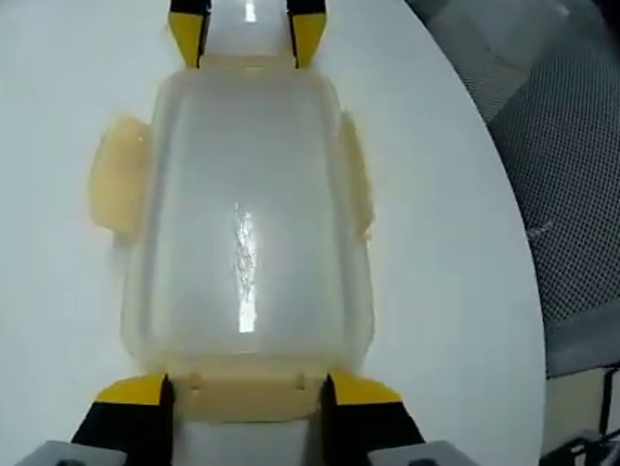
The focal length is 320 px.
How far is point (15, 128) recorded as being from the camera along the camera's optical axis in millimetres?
144

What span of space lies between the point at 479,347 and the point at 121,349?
176 mm

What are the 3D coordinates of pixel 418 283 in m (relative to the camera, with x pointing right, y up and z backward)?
(0.055, -0.025, -0.151)

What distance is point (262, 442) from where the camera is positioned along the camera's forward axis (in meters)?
0.11

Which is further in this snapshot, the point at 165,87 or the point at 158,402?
the point at 165,87

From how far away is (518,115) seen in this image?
0.738ft

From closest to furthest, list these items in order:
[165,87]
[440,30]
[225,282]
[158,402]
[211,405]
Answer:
1. [158,402]
2. [211,405]
3. [225,282]
4. [165,87]
5. [440,30]

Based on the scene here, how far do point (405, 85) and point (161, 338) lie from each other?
22.7 cm

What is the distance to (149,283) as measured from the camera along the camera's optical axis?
0.381ft

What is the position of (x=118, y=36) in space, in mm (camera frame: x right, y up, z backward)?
(-158, 172, -194)

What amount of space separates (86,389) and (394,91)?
0.26m

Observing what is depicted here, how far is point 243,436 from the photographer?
0.353ft

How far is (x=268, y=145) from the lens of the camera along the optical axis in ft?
0.50

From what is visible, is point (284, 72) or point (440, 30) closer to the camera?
point (284, 72)

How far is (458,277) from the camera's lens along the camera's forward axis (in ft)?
0.52

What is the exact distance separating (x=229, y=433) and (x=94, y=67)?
259 mm

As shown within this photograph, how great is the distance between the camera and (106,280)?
12.3 centimetres

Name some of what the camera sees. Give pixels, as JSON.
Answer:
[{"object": "clear plastic container", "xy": [244, 228]}, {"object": "grey mesh office chair", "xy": [604, 152]}]
